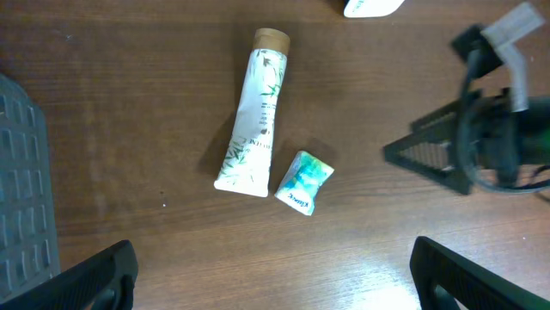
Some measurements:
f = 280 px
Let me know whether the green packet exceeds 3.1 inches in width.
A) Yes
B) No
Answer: B)
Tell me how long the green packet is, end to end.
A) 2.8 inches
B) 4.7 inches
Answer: A)
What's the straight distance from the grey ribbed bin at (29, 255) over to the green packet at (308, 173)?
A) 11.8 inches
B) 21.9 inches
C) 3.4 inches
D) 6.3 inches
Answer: A)
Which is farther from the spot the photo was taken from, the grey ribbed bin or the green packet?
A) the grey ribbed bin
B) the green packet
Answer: B)
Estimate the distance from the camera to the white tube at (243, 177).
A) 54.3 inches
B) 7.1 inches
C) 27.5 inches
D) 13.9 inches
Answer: D)
